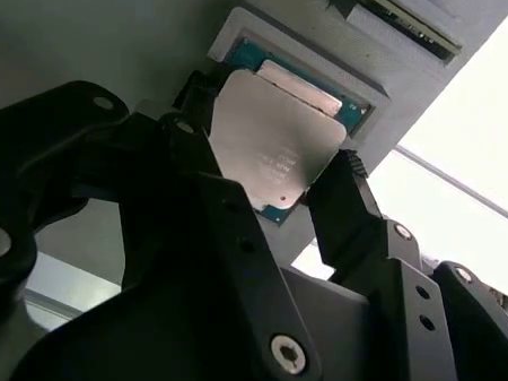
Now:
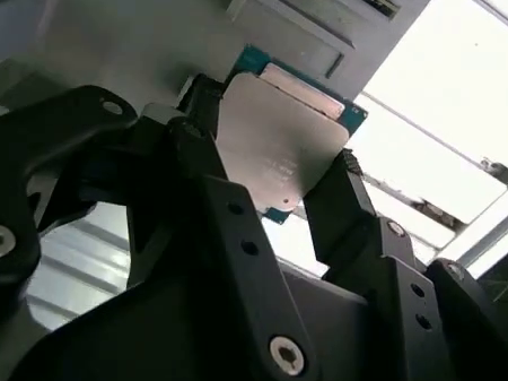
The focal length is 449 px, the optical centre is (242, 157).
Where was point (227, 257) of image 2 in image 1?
on the gripper
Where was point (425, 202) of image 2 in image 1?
hidden
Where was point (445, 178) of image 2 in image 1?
[496, 250]
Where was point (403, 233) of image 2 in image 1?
on the gripper
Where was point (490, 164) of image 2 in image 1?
out of view
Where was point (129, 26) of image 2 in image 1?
[81, 65]
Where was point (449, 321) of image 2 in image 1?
on the gripper
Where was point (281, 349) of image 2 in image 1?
on the gripper
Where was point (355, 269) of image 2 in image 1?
on the gripper
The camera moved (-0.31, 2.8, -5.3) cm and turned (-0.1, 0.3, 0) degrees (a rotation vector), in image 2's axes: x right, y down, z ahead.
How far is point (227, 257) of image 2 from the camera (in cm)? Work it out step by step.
Same point in image 1: it moves with the camera, so can't triangulate
Depth by eye: about 7.5 cm
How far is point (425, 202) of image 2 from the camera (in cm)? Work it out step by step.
Same point in image 1: hidden, so can't triangulate
Depth by eye: about 25.3 cm
